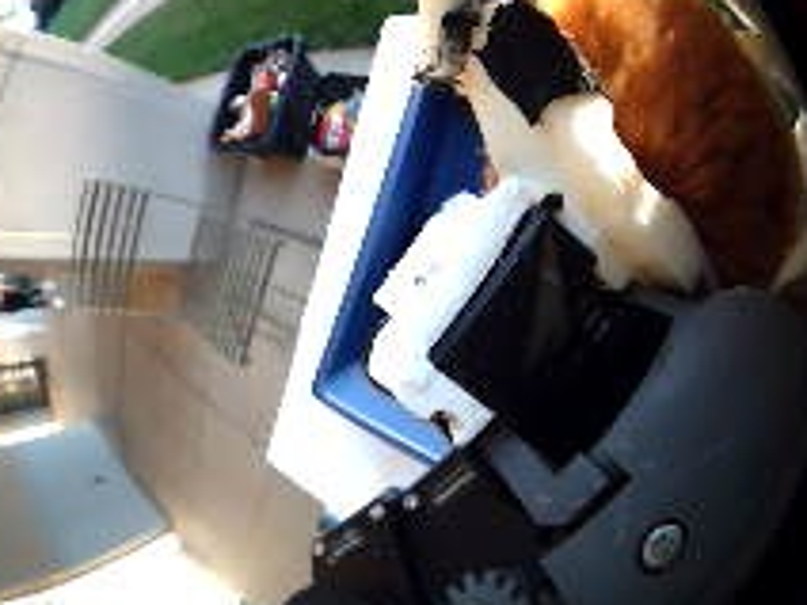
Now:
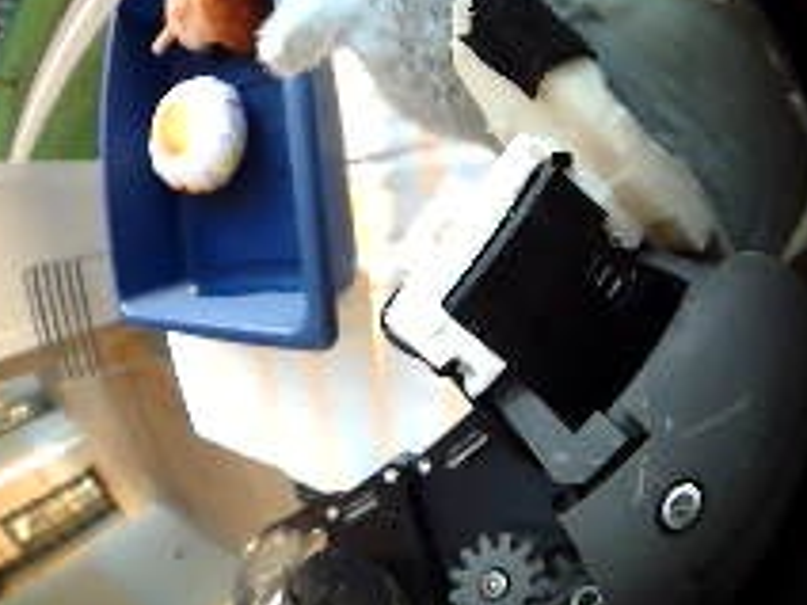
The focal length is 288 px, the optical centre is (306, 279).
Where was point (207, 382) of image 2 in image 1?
[317, 433]
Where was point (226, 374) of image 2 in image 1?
[347, 440]
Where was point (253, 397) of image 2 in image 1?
[364, 466]
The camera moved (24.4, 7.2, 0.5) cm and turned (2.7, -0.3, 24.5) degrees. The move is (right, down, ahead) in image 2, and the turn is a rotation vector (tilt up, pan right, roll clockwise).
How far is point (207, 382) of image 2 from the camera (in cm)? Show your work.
In image 1: (317, 433)
Lens distortion: too large to triangulate
Depth ≈ 36.5 cm
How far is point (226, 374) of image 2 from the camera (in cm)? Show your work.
In image 1: (347, 440)
Lens distortion: too large to triangulate
Depth ≈ 34.1 cm
